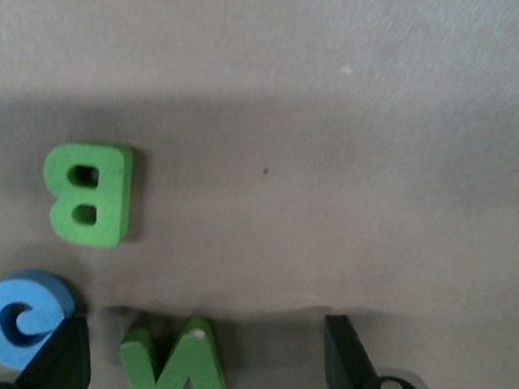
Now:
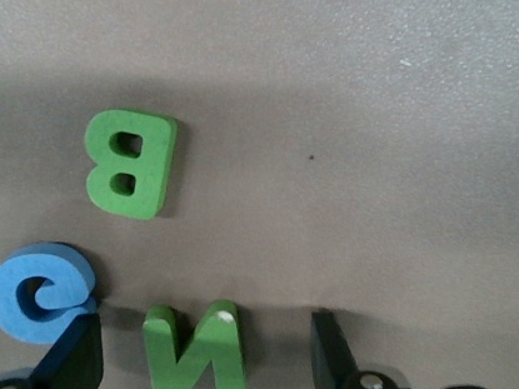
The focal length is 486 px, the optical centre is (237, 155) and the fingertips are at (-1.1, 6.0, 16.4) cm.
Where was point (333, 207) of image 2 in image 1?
[292, 216]
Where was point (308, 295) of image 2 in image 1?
[280, 305]
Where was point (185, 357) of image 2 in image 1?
[163, 376]
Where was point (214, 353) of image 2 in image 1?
[191, 370]
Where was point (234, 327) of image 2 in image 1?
[207, 343]
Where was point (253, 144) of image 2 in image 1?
[208, 163]
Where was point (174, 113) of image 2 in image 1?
[128, 141]
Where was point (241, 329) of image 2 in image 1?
[218, 343]
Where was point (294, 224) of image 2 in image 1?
[257, 237]
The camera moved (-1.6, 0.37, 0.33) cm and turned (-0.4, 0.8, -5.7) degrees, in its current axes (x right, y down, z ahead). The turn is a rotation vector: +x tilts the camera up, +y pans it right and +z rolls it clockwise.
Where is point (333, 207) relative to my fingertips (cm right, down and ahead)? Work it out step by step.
Same point in image 1: (292, 216)
Lens distortion: small
Without the rotation = (292, 216) rotated by (0.4, -0.8, 5.7) degrees = (279, 217)
Shift in x = 279 - 333 = -54 px
Pixels from centre = 279 - 237 = 42 px
Depth = (focal length * move right - pixels from centre * move ahead) / shift = (486 * (-1.6) - 42 * 0.33) / (-54) = (-777.6 - 13.86) / (-54) = -791.46 / (-54) = 14.7 cm
Right of the camera = (x - centre x) * depth / focal length = (333 - 237) * 14.7 / 486 = 2.9 cm
Down from the camera = (y - centre y) * depth / focal length = (207 - 155) * 14.7 / 486 = 1.6 cm
Offset = (right, down, depth) - fingertips = (2.9, 1.6, 14.7) - (-1.1, 6.0, 16.4) = (4.0, -4.4, -1.7) cm
Between the fingers? no
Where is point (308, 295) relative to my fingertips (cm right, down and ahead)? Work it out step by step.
Same point in image 1: (280, 305)
Lens distortion: small
Without the rotation = (280, 305) rotated by (0.4, -0.8, 5.7) degrees = (258, 304)
Shift in x = 258 - 308 = -50 px
Pixels from centre = 258 - 237 = 21 px
Depth = (focal length * move right - pixels from centre * move ahead) / shift = (486 * (-1.6) - 21 * 0.33) / (-50) = (-777.6 - 6.93) / (-50) = -784.53 / (-50) = 15.7 cm
Right of the camera = (x - centre x) * depth / focal length = (308 - 237) * 15.7 / 486 = 2.3 cm
Down from the camera = (y - centre y) * depth / focal length = (295 - 155) * 15.7 / 486 = 4.5 cm
Offset = (right, down, depth) - fingertips = (2.3, 4.5, 15.7) - (-1.1, 6.0, 16.4) = (3.4, -1.5, -0.7) cm
Between the fingers? maybe
